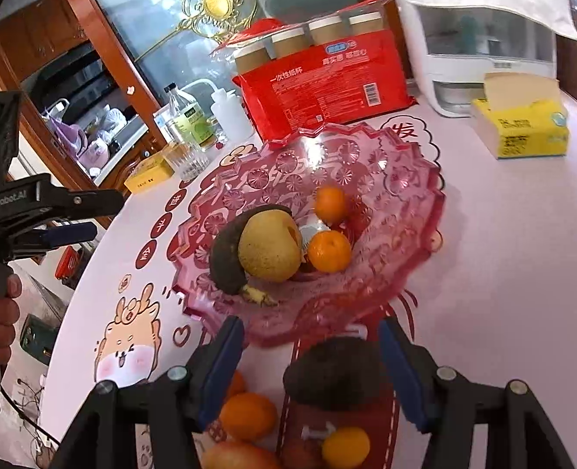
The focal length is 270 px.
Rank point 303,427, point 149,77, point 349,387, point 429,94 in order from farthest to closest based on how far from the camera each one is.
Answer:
point 149,77 → point 429,94 → point 303,427 → point 349,387

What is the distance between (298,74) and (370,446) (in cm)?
47.8

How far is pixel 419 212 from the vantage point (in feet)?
0.636

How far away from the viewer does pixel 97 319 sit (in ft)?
1.270

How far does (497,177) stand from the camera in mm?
244

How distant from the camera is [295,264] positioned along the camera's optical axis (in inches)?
9.11

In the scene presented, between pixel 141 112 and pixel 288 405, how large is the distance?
2.717 feet

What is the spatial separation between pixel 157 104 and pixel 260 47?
0.448m

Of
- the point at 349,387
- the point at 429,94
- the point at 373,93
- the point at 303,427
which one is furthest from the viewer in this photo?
the point at 373,93

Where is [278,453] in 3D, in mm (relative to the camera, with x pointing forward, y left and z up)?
(164, 13, -179)

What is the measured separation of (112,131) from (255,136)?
1.387 meters

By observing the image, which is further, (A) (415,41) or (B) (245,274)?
(A) (415,41)

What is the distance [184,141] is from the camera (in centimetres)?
59.9

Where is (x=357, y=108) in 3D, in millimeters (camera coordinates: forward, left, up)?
(411, -114, 219)

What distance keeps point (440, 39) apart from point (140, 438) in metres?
0.647

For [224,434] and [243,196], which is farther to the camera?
[243,196]

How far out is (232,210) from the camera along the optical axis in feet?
1.082

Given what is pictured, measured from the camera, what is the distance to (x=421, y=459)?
12.1 cm

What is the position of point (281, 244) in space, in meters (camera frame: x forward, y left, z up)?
(0.227, 0.006, -0.008)

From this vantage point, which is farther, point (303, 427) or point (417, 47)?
point (417, 47)

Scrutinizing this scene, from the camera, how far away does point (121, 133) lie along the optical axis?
1.369m

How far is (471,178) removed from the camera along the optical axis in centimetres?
25.9

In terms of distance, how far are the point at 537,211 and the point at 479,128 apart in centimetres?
15.6
